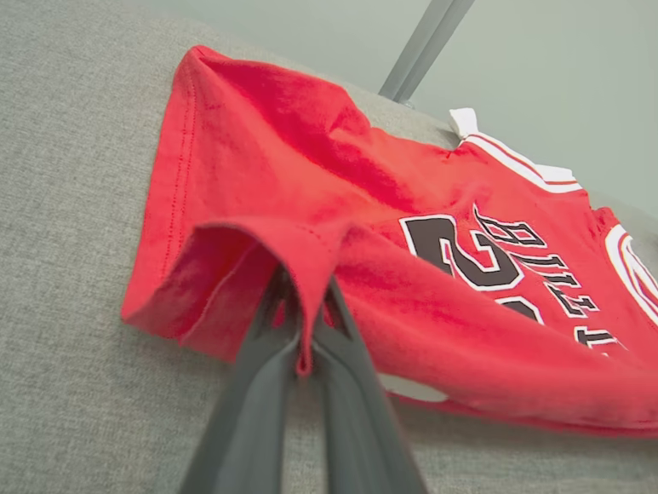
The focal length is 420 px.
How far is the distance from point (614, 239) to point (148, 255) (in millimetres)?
377

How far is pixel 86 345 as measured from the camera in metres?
0.135

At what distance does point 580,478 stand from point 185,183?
0.236 m

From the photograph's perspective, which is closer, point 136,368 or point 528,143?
point 136,368

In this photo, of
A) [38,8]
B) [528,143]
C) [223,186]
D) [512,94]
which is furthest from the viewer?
[528,143]

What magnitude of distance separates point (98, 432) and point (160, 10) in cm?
31.3

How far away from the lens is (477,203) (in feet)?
0.965

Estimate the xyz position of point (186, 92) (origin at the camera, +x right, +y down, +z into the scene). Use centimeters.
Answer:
(-8.3, -9.0, 23.4)

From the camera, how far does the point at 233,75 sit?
236 mm

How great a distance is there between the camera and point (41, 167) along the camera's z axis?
6.63 inches

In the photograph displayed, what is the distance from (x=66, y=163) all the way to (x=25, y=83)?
0.062 meters

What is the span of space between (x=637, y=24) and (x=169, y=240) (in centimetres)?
82.3

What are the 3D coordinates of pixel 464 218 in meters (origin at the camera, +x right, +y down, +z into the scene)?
(0.083, -0.018, 0.263)

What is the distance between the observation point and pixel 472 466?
6.99 inches

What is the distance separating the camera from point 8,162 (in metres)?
0.163

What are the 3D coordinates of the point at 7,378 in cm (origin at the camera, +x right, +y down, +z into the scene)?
(-10.2, 4.2, 11.9)

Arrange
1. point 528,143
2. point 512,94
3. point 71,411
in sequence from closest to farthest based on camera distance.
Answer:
point 71,411 → point 512,94 → point 528,143

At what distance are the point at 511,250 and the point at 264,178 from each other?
0.551 feet

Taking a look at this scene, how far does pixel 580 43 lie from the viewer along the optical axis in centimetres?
69.1

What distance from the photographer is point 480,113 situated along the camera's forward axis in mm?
770

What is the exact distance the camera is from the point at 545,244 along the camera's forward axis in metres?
0.308

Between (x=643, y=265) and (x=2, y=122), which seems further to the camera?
(x=643, y=265)

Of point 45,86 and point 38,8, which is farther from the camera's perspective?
point 38,8
